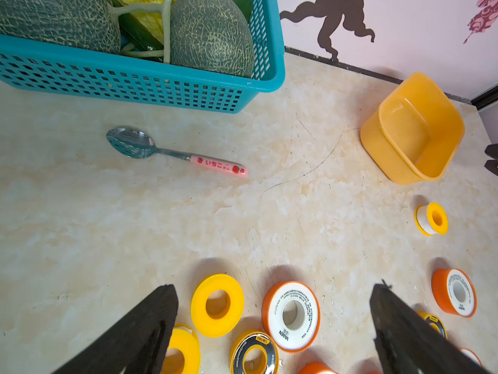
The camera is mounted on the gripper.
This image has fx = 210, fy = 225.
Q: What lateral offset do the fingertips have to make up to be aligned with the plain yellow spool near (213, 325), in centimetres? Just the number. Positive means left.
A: +5.8
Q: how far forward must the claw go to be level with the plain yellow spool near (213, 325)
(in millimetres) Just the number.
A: 70
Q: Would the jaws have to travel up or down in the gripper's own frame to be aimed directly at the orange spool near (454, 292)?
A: down
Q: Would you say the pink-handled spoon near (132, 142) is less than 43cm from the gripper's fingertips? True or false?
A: True.
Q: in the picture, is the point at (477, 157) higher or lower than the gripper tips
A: Higher.
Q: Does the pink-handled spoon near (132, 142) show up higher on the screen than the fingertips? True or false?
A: True.
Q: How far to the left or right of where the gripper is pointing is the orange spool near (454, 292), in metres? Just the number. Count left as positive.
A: -0.319
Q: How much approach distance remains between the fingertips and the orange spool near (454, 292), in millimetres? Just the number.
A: 175
